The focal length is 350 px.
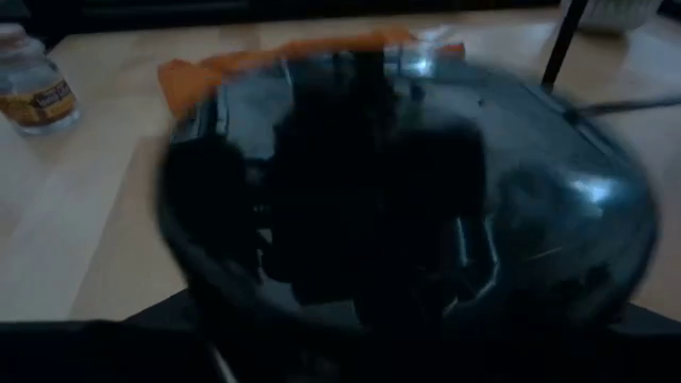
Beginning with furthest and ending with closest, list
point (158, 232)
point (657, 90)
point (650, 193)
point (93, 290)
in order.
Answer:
1. point (657, 90)
2. point (650, 193)
3. point (158, 232)
4. point (93, 290)

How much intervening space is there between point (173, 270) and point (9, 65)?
7.02 inches

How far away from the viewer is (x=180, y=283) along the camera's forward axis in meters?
0.147

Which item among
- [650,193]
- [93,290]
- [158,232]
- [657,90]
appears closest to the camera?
[93,290]

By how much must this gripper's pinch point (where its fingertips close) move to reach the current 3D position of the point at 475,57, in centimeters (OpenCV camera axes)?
(11.8, -15.1, 22.7)

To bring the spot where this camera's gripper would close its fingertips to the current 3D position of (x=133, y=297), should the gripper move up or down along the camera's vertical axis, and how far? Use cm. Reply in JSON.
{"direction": "down", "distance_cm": 2.5}

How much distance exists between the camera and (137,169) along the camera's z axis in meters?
0.205

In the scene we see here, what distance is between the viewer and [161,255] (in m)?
0.158

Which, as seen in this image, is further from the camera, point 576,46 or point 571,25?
point 576,46

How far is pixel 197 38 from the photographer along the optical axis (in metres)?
0.379

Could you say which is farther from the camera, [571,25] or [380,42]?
[380,42]

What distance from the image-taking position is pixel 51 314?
13.6 centimetres

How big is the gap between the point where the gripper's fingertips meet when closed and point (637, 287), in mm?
125

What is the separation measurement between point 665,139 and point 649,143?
0.047 ft

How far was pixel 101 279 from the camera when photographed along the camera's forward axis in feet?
0.487

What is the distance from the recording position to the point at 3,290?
0.144 meters

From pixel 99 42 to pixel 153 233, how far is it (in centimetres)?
32.2

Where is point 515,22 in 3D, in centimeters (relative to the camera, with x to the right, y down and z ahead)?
(21.1, -21.0, 42.0)

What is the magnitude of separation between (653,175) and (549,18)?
324mm

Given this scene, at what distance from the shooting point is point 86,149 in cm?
22.0

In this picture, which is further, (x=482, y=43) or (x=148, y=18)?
(x=148, y=18)

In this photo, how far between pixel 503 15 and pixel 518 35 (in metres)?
0.081

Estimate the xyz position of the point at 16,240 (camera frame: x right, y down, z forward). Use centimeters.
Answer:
(-15.8, 2.3, 16.4)

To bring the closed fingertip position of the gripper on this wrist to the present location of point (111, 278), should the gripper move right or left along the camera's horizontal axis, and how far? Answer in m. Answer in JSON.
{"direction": "left", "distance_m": 0.112}

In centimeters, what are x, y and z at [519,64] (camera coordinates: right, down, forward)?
(16.7, -12.3, 32.5)

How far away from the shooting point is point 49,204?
18.2cm
